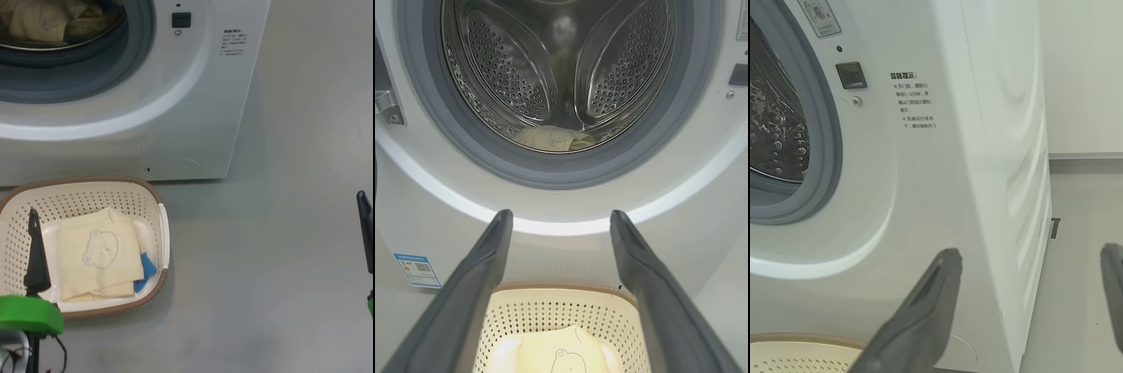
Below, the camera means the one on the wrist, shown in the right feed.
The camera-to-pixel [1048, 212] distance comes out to 74.3 centimetres.
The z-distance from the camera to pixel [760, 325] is 64.0 centimetres.
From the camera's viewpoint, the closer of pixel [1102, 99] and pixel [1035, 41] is pixel [1035, 41].
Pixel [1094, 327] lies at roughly 53.9 centimetres from the camera.
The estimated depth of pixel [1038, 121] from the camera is 59.9 centimetres.
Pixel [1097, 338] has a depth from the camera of 52.3 centimetres.
